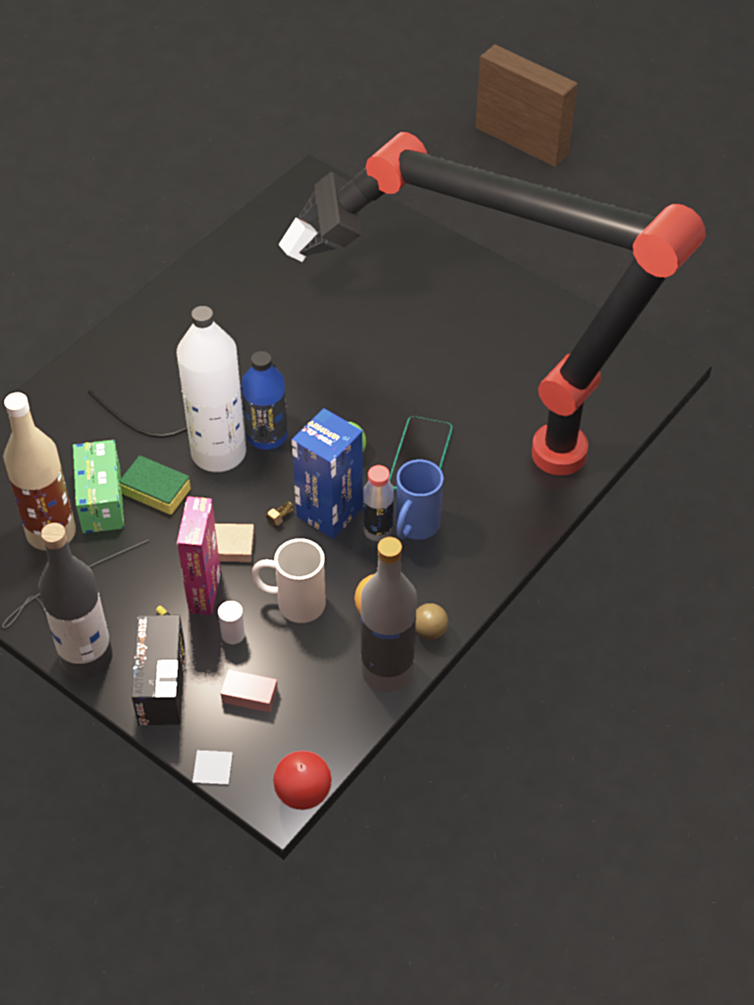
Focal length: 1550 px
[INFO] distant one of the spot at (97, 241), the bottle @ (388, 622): The spot at (97, 241)
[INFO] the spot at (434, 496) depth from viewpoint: 2.3 m
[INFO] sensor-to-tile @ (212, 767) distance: 2.1 m
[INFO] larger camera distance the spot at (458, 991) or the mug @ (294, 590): The spot at (458, 991)
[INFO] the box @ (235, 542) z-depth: 2.4 m
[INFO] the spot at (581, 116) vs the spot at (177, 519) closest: The spot at (177, 519)
